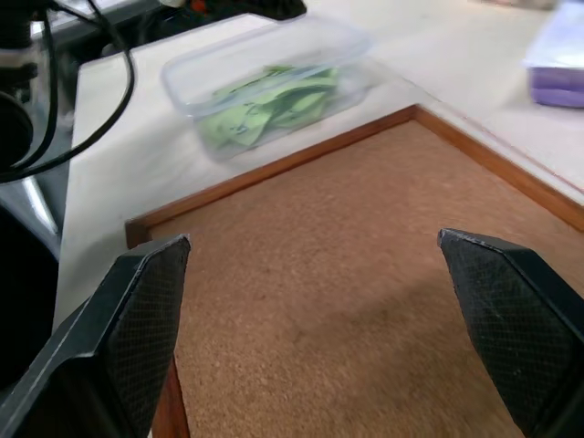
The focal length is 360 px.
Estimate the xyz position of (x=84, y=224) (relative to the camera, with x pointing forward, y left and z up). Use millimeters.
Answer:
(335, 192, -5)

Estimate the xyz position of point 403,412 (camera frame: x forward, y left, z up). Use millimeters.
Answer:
(178, -58, -98)

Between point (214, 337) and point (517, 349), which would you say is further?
point (214, 337)

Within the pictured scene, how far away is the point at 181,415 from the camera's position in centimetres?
19.5

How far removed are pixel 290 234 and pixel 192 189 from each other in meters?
0.125

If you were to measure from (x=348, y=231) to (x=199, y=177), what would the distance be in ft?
0.548

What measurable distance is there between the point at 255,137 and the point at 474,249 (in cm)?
31.4

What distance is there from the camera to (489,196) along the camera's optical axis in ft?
0.861

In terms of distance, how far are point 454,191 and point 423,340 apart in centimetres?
12.6

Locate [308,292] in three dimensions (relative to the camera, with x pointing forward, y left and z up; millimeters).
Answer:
(234, -14, -48)

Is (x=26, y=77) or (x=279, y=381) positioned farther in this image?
(x=26, y=77)

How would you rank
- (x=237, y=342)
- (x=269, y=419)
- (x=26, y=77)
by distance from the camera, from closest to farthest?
(x=269, y=419) → (x=237, y=342) → (x=26, y=77)

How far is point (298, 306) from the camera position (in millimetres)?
229

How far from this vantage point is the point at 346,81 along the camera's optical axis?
43.2 centimetres

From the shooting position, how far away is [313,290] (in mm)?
235

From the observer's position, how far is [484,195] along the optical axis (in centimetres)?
26.4

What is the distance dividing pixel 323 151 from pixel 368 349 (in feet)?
0.607

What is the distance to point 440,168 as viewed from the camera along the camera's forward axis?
29.1 centimetres

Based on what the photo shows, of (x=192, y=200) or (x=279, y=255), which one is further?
(x=192, y=200)

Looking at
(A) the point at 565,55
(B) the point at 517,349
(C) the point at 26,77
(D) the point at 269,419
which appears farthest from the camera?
(A) the point at 565,55

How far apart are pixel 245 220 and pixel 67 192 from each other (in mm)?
218

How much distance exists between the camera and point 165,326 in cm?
7.9

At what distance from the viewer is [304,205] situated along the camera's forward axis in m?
0.289
